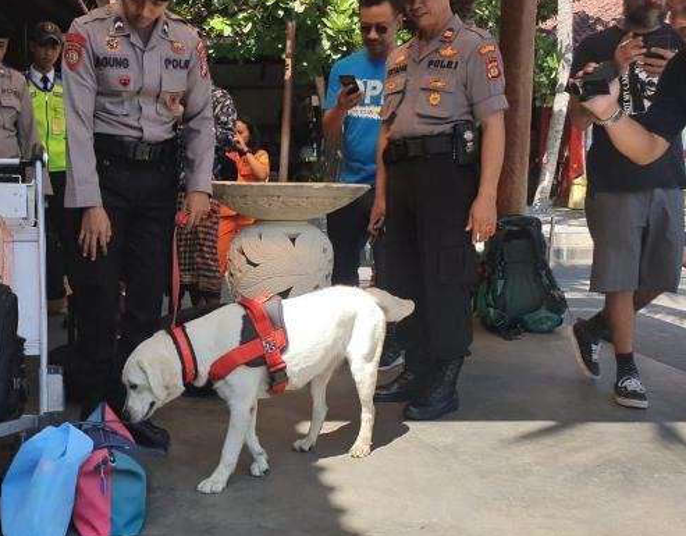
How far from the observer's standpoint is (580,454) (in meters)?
3.98

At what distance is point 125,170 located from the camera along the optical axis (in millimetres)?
3757

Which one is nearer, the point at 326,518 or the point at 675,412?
the point at 326,518

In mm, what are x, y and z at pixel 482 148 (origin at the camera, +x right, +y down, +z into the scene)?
(674, -581, 4278)

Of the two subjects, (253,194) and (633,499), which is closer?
(633,499)

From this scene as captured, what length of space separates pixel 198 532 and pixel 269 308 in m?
0.93

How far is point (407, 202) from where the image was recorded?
14.7ft

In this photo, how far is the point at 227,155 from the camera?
248 inches

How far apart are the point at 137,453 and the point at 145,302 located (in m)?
0.72

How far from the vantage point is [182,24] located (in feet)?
12.7

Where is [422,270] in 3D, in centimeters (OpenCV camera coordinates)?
(40, 1, 451)

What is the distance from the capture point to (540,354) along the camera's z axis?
5916mm

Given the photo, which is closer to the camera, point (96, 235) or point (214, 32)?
point (96, 235)

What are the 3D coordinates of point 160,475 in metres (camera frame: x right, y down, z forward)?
(-0.74, 0.84, 3.55)

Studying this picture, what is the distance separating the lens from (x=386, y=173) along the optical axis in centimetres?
465

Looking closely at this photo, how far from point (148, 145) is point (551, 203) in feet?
59.1

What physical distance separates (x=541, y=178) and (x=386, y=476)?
1598cm

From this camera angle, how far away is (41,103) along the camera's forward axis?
6.06 metres

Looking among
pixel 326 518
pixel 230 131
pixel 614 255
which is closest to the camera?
pixel 326 518

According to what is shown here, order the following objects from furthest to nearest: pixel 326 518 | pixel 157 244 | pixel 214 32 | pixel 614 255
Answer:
pixel 214 32 → pixel 614 255 → pixel 157 244 → pixel 326 518

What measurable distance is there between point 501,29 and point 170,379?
15.6 feet

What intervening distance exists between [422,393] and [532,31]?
3.67 metres

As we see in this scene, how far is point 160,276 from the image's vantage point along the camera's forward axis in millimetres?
3965
